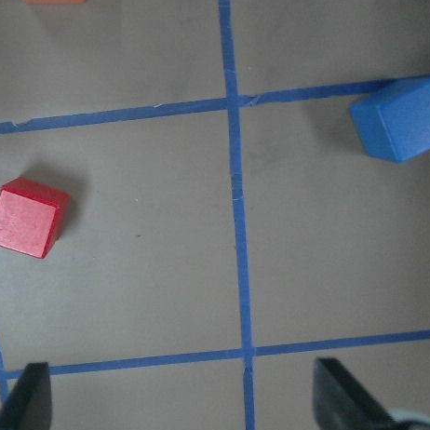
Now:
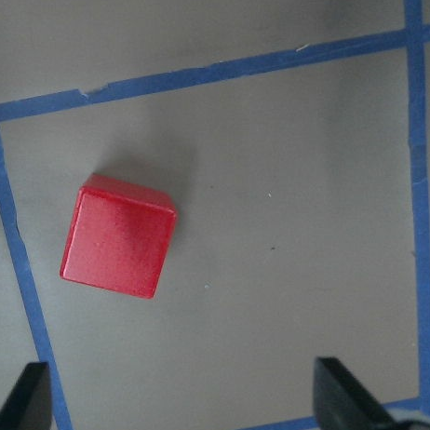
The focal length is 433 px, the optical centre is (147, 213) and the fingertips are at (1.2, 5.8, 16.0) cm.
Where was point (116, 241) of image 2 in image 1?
[22, 222]
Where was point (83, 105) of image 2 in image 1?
[14, 132]
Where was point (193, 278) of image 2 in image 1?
[84, 252]
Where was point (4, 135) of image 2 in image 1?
out of view
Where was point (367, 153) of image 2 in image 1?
[202, 177]
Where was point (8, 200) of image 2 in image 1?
out of view
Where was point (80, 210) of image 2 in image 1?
[0, 201]
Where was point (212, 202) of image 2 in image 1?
[98, 202]
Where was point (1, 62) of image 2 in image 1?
out of view
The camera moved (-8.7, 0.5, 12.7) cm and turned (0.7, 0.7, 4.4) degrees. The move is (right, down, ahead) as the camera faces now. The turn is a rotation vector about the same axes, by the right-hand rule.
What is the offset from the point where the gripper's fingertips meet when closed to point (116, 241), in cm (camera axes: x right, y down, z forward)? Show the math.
Same point in image 1: (22, 222)
Lens distortion: small
Without the rotation = (22, 222) rotated by (-0.7, -0.7, -4.4) degrees = (17, 237)
Parallax in x = 17 - 116 = -99 px
Pixels from centre = 17 - 147 = -130 px
Depth = (focal length · move right - pixels from centre · move ahead) / parallax = (433 · (-8.7) - (-130) · 12.7) / (-99) = (-3767.1 - (-1651)) / (-99) = -2116.1 / (-99) = 21.4 cm
Right of the camera = (x - centre x) · depth / focal length = (116 - 147) · 21.4 / 433 = -1.5 cm
Down from the camera = (y - centre y) · depth / focal length = (241 - 213) · 21.4 / 433 = 1.4 cm
Offset = (right, down, depth) - fingertips = (-1.5, 1.4, 21.4) - (1.2, 5.8, 16.0) = (-2.7, -4.4, 5.4) cm
Between the fingers? no
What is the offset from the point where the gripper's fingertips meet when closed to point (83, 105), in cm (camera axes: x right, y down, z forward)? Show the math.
Same point in image 1: (14, 132)
Lens distortion: small
Without the rotation = (14, 132) rotated by (-0.7, -0.7, -4.4) degrees = (3, 148)
Parallax in x = 3 - 83 = -80 px
Pixels from centre = 3 - 147 = -144 px
Depth = (focal length · move right - pixels from centre · move ahead) / parallax = (433 · (-8.7) - (-144) · 12.7) / (-80) = (-3767.1 - (-1828.8)) / (-80) = -1938.3 / (-80) = 24.2 cm
Right of the camera = (x - centre x) · depth / focal length = (83 - 147) · 24.2 / 433 = -3.6 cm
Down from the camera = (y - centre y) · depth / focal length = (105 - 213) · 24.2 / 433 = -6.0 cm
Offset = (right, down, depth) - fingertips = (-3.6, -6.0, 24.2) - (1.2, 5.8, 16.0) = (-4.8, -11.8, 8.2) cm
Between the fingers? no
